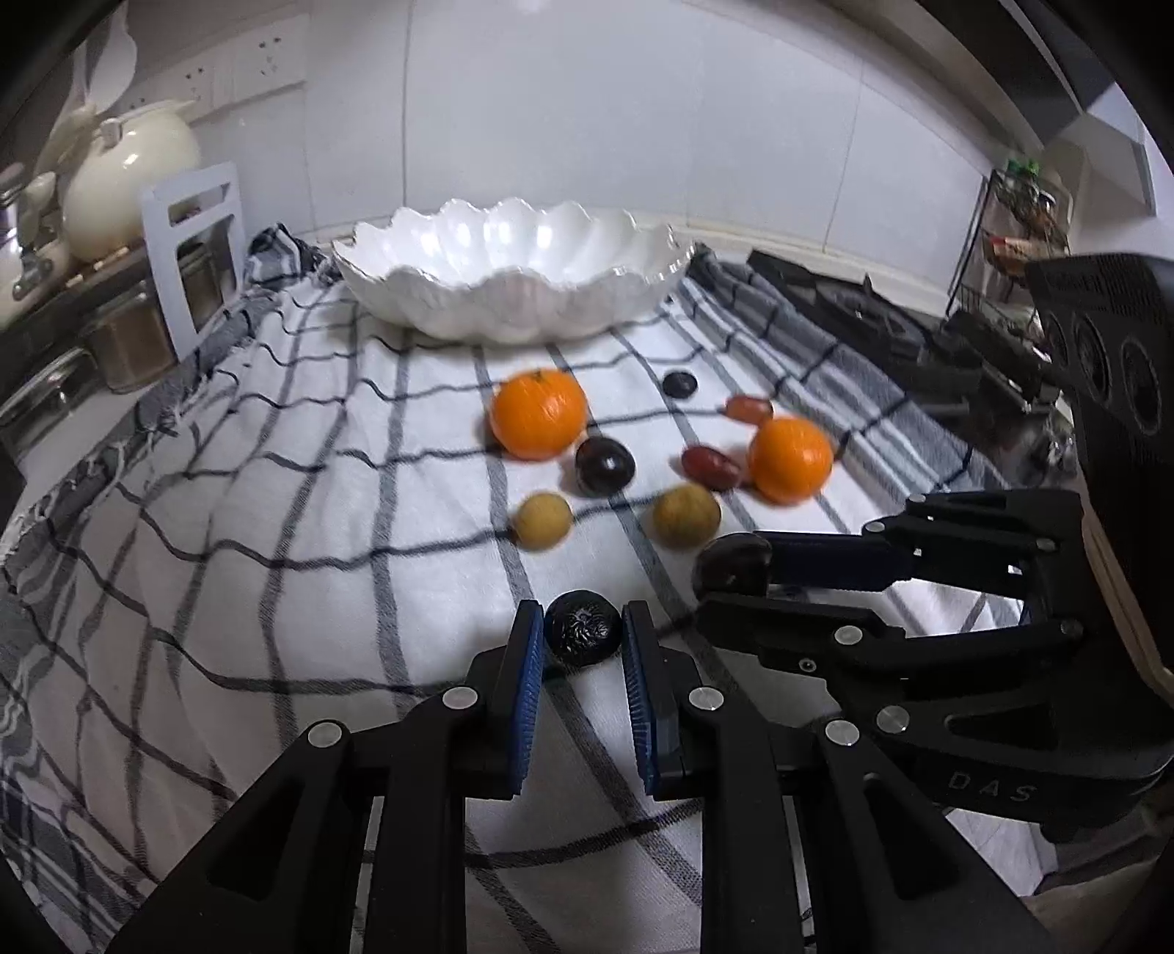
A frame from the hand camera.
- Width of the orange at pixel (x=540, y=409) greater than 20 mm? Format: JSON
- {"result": true}
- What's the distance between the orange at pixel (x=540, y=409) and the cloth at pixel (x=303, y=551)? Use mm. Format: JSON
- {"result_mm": 125}
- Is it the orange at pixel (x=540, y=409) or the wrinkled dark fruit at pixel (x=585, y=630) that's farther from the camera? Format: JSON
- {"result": "orange"}
